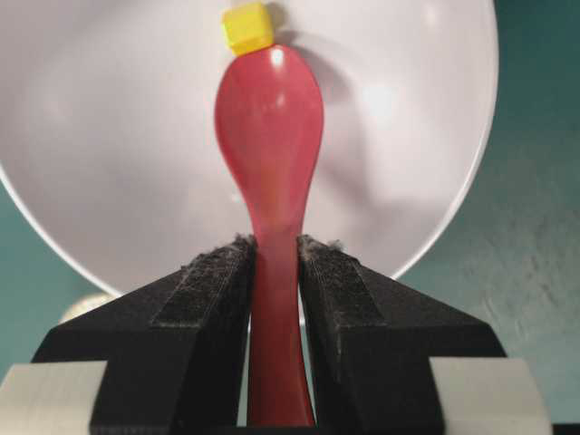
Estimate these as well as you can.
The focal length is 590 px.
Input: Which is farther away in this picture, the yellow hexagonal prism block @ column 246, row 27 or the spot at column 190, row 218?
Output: the spot at column 190, row 218
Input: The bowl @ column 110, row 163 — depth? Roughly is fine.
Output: about 22 centimeters
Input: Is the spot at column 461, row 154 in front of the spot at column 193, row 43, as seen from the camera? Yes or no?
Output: yes
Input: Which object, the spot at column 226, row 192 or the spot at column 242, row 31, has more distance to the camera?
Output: the spot at column 226, row 192
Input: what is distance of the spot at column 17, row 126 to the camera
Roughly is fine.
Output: about 19 centimeters
